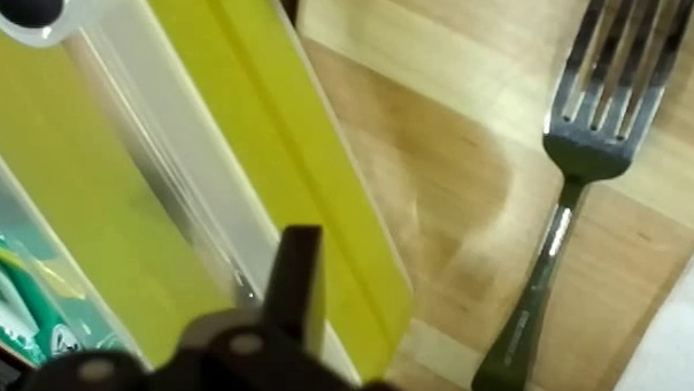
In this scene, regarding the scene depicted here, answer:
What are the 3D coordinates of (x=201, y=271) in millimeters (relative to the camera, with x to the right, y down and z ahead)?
(-61, 32, 362)

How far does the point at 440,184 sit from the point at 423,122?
2.5 centimetres

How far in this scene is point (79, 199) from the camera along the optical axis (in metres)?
0.32

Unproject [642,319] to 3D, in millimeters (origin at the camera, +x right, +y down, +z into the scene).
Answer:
(97, 41, 272)

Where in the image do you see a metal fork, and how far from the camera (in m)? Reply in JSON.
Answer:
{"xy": [592, 143], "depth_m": 0.225}

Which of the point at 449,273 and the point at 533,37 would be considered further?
the point at 449,273

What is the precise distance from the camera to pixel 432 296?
0.32 m

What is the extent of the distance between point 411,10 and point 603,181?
0.07 m

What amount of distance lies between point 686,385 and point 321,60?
0.535 ft

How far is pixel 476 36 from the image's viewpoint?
0.773 ft

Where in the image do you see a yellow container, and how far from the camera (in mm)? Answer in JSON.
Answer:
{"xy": [306, 143], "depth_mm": 247}

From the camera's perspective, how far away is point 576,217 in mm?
258

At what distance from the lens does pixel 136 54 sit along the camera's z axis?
22.3 centimetres

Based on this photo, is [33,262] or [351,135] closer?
[351,135]

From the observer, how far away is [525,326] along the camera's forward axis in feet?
0.97

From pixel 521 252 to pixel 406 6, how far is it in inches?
3.68

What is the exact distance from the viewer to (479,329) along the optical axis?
319 millimetres

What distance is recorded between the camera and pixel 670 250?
0.25 metres

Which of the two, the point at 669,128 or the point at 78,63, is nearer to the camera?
the point at 669,128
